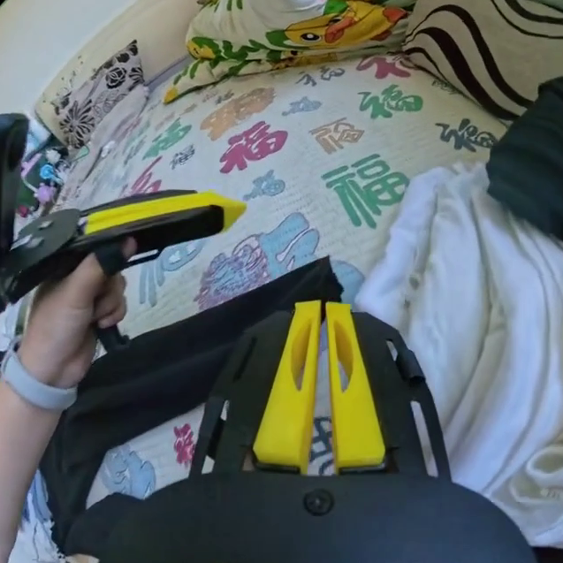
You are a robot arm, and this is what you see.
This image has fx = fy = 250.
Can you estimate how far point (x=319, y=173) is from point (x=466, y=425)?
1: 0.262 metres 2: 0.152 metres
1
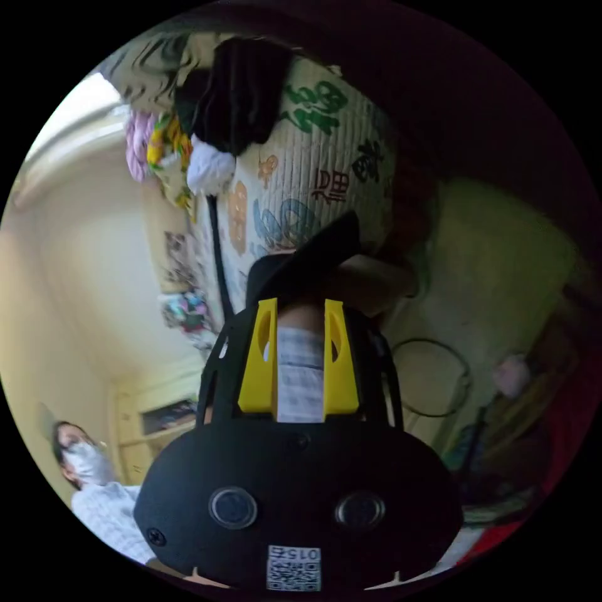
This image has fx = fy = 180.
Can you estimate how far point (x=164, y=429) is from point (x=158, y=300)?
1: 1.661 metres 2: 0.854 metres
1
